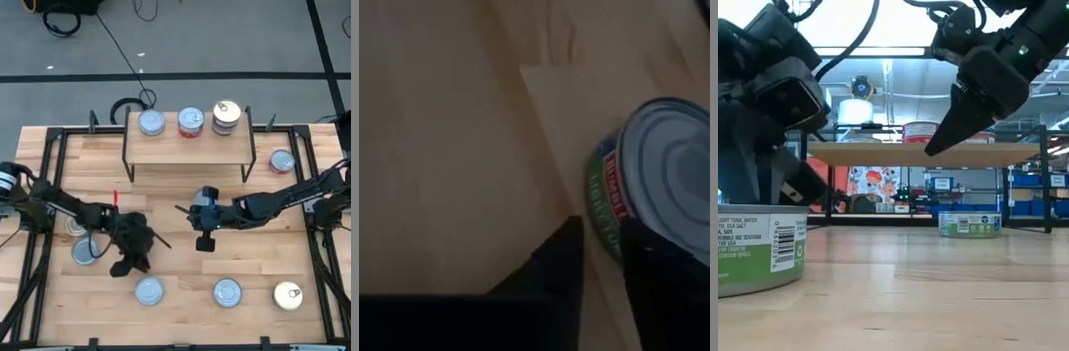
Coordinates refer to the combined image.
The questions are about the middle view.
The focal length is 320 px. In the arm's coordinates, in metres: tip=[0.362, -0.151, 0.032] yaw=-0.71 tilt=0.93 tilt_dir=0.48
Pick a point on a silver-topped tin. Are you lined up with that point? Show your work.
Silver-topped tin: pixel (684, 185)
Spot straight below the gripper: (568, 254)
Error right in the picture ≈ 0.040 m
Error up in the picture ≈ 0.026 m
Picture right, in the arm's axes = (cos(yaw), sin(yaw)) = (cos(-0.71), sin(-0.71)) = (0.758, -0.652)
Picture up, in the arm's axes = (-sin(yaw), cos(yaw)) = (0.652, 0.758)
Move = error right * picture right + error up * picture up = 0.040 * (0.758, -0.652) + 0.026 * (0.652, 0.758) = (0.047, -0.006) m
New position = tip + move = (0.362, -0.151) + (0.047, -0.006) = (0.409, -0.157) m
Distance to move = sqrt(0.047^2 + (-0.006)^2) = 0.047 m
Lined up (within 0.02 m)? 0.047 >= 0.02, so no
